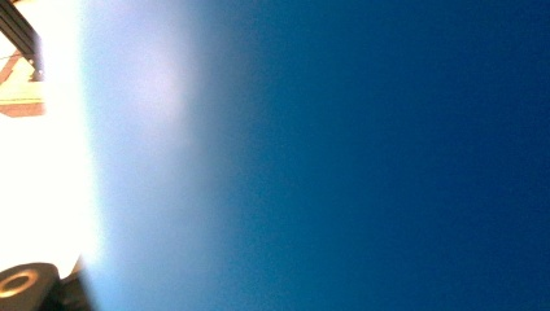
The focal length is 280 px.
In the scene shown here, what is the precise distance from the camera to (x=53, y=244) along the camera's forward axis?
30.6 cm
